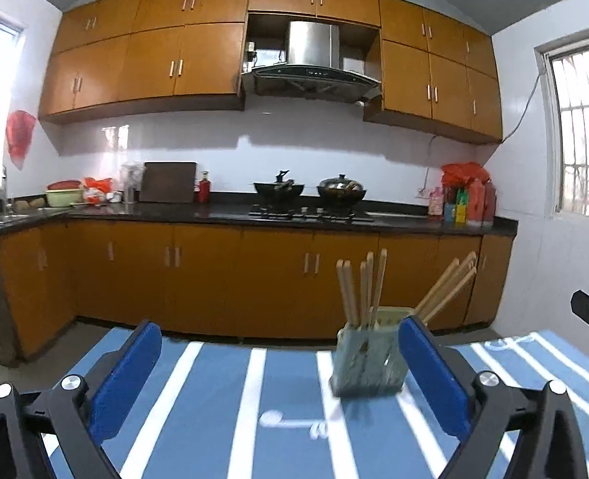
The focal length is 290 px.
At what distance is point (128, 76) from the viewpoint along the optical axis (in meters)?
1.437

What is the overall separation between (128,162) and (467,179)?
2.632 metres

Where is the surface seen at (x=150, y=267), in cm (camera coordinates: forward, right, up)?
(149.4, -82.7, -16.3)

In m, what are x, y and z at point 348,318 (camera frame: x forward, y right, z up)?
(0.389, 0.077, -0.111)

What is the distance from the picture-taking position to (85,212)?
144.3 centimetres

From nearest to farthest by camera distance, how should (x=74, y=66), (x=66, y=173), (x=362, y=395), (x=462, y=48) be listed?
(x=362, y=395)
(x=74, y=66)
(x=462, y=48)
(x=66, y=173)

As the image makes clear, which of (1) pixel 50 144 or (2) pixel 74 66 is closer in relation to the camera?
(2) pixel 74 66

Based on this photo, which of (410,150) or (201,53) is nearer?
(201,53)

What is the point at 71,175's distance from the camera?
1855 mm

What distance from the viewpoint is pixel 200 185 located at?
1.937 meters

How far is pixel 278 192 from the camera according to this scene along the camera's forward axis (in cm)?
165.4

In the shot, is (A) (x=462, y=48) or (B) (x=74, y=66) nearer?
(B) (x=74, y=66)

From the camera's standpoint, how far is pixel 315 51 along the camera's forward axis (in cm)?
159.2

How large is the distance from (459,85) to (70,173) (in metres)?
3.223

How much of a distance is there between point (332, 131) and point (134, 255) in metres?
1.600

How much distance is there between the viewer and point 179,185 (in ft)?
6.322

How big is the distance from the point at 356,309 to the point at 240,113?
191.4 centimetres

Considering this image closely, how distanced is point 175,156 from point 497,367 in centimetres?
218.1

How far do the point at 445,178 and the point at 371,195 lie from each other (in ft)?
2.209

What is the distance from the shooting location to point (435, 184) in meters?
2.168

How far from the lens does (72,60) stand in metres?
1.328

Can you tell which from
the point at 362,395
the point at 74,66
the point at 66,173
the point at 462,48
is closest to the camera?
the point at 362,395

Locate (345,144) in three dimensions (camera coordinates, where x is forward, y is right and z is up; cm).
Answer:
(204.4, 38.8, 70.7)
